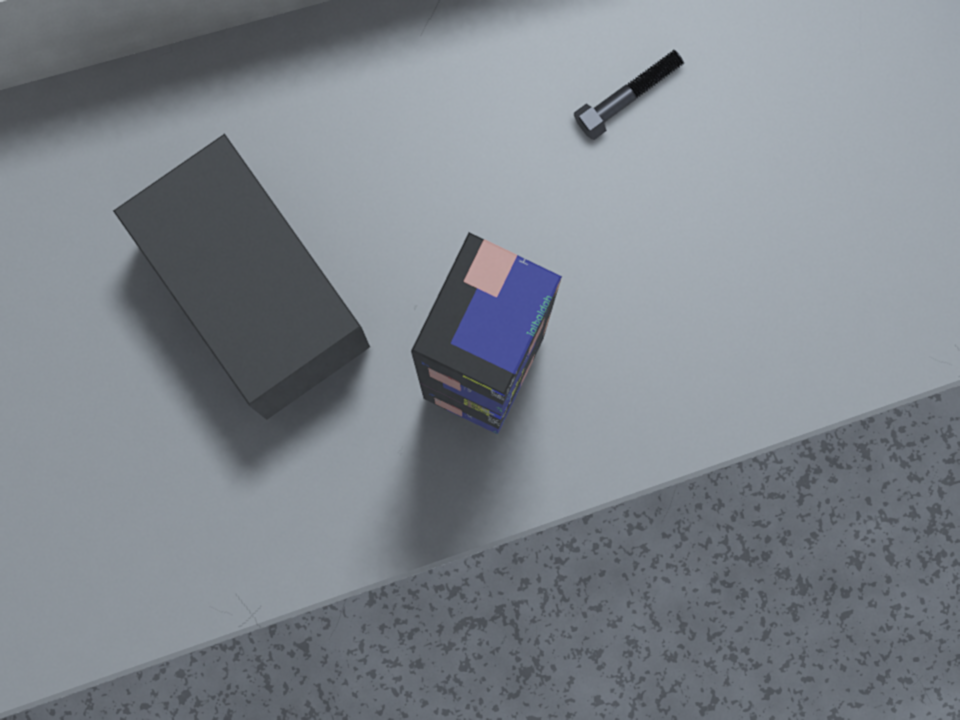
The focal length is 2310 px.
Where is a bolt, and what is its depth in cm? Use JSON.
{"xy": [625, 96], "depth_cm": 94.8}
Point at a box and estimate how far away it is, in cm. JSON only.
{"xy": [484, 332], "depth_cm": 74.9}
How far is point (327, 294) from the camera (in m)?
0.87
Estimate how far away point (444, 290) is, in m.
0.75
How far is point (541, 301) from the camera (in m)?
0.75
